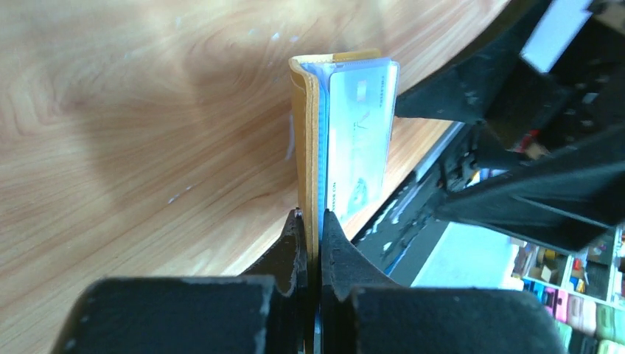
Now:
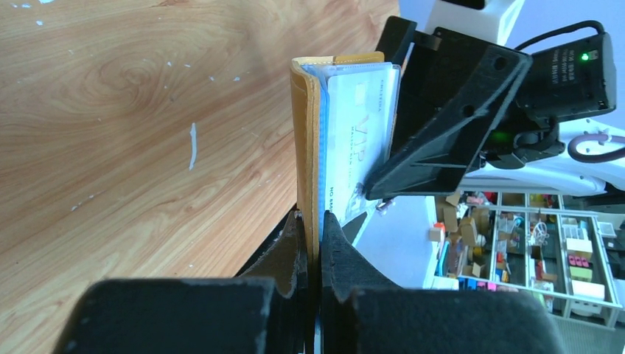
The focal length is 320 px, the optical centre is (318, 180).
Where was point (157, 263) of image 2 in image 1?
[246, 262]
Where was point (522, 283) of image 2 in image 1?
[602, 297]
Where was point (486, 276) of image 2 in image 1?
[557, 283]
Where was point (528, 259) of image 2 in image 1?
[615, 271]
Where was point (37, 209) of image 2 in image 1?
[137, 201]
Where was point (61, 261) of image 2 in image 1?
[156, 257]
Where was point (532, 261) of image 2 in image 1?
[619, 274]
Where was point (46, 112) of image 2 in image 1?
[149, 91]
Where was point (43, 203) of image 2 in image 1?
[142, 194]
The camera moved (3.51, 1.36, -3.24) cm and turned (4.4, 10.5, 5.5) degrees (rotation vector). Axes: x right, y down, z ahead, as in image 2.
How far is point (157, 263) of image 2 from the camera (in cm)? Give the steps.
Match in image 1: (246, 262)
Lens distortion: small
Corrected for the turn = (246, 262) rotated by (-4.4, -10.5, -5.5) degrees = (189, 305)
Disparity in y = 305 - 263 = 42 px
Pixels from centre = 305 - 180 = 125 px
Depth = (focal length * move down - pixels from centre * move ahead) / disparity = (320 * 1.36 - 125 * (-3.24)) / 42 = (435.2 - (-405)) / 42 = 840.2 / 42 = 20.0 cm
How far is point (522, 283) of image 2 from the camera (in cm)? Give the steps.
Match in image 1: (602, 297)
Lens distortion: small
Corrected for the turn = (602, 297) rotated by (-4.4, -10.5, -5.5) degrees = (526, 286)
Disparity in x = 526 - 522 = 4 px, too small to triangulate
Depth: about 388.6 cm
